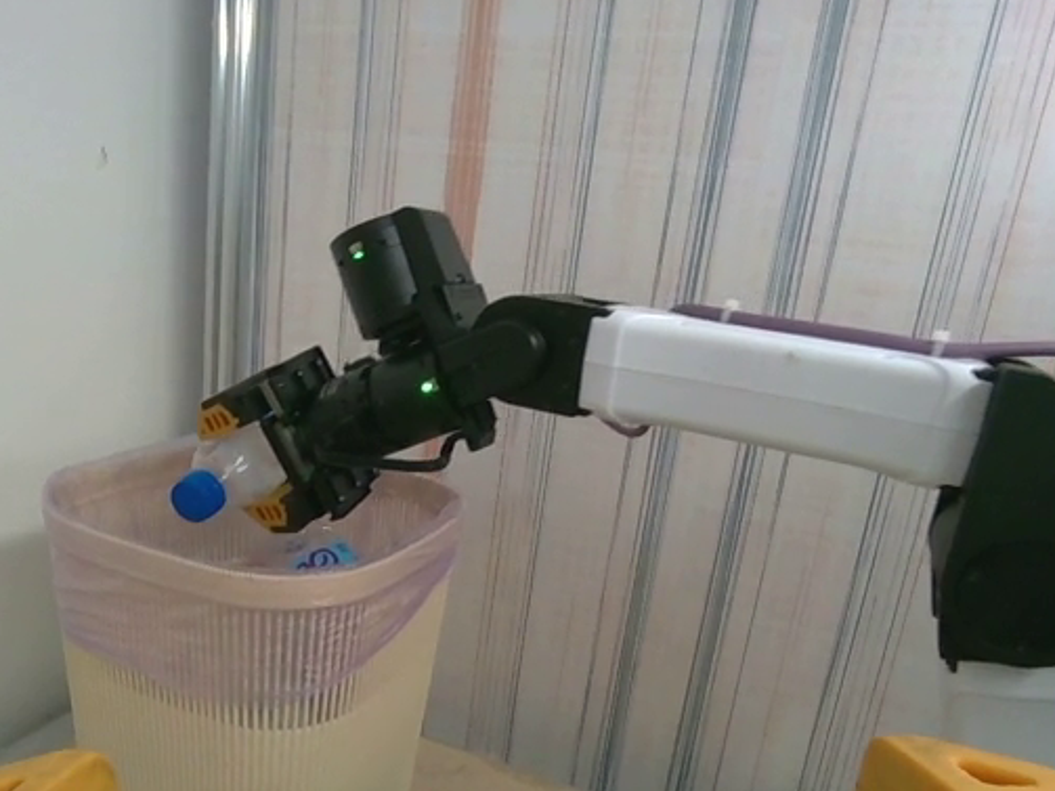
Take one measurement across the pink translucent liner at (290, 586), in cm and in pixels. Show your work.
Physical size ~ 22.3 cm
Opposite edges: (53, 548), (419, 607)
Size in pixels = sqrt((419 - 53)**2 + (607 - 548)**2) = 371 px
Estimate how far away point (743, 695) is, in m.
0.762
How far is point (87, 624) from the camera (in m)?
0.480
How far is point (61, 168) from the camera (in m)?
0.730
